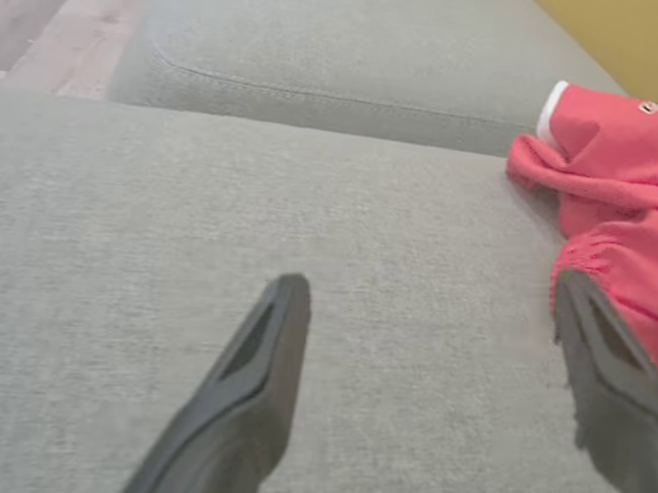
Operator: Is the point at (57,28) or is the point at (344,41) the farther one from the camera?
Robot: the point at (57,28)
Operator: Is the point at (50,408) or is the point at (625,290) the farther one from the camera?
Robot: the point at (625,290)
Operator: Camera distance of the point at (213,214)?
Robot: Its depth is about 29.4 centimetres.
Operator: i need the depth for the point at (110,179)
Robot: Its depth is about 31.0 centimetres.
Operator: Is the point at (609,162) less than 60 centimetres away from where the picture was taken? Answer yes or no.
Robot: yes
